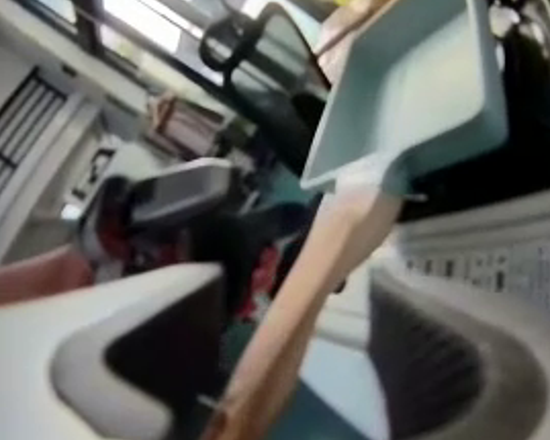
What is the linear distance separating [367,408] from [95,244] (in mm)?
282

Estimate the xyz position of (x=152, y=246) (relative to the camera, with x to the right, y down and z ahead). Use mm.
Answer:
(-97, 24, 248)

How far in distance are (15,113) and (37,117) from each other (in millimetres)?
378

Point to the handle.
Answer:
[285,322]

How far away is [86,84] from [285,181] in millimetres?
3060

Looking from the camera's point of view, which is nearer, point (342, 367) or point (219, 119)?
point (342, 367)

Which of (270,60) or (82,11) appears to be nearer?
(270,60)

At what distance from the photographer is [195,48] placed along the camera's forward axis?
7.683 ft

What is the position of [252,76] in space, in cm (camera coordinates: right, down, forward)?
(-7.7, -45.3, 91.7)

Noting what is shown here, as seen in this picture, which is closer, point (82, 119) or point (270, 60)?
point (270, 60)

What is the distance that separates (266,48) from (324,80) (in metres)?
0.21

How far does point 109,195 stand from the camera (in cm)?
23.7

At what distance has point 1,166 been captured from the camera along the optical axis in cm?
379.7

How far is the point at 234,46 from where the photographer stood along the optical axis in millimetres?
837

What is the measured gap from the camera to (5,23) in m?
2.82

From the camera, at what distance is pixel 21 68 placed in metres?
3.82

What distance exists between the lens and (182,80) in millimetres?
3014

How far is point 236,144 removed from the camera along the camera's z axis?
3.44 metres
